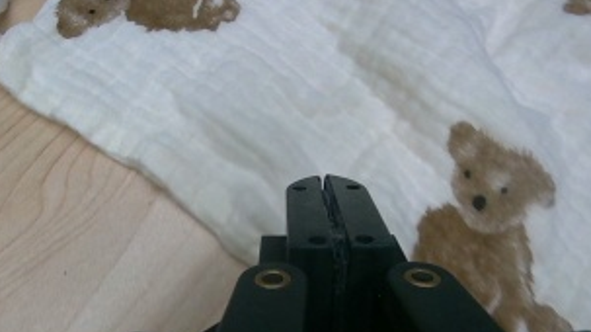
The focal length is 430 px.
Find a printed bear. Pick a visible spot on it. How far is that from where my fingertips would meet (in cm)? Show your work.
Where the fingertips would meet: at (330, 226), depth ≈ 11.2 cm
Printed bear: at (172, 8), depth ≈ 17.5 cm
Ahead = object depth − fingertip depth = 17.5 − 11.2 = 6.3 cm
Right of the fingertips ≈ -6.0 cm
Down from the fingertips ≈ -8.9 cm
Distance = √(ahead² + right² + down²) = √(6.3² + (-6.0)² + (-8.9)²) = 12.4 cm
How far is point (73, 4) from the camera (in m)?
0.173
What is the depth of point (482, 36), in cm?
17.6
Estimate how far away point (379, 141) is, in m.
0.156
